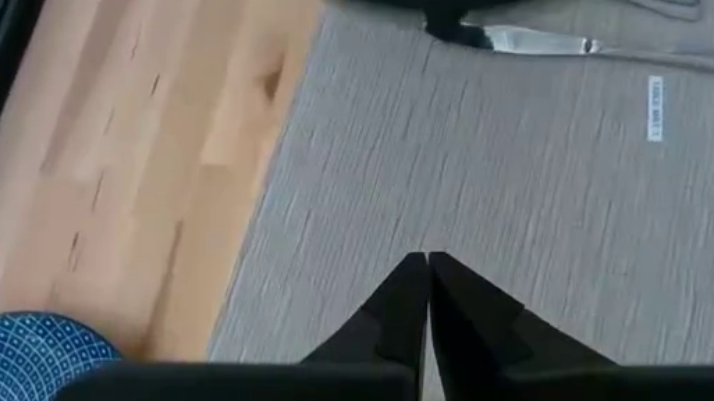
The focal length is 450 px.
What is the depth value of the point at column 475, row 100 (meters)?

0.330 m

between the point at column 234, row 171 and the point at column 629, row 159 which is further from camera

the point at column 234, row 171

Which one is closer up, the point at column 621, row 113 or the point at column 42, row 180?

the point at column 621, row 113

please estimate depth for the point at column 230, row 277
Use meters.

0.334 m

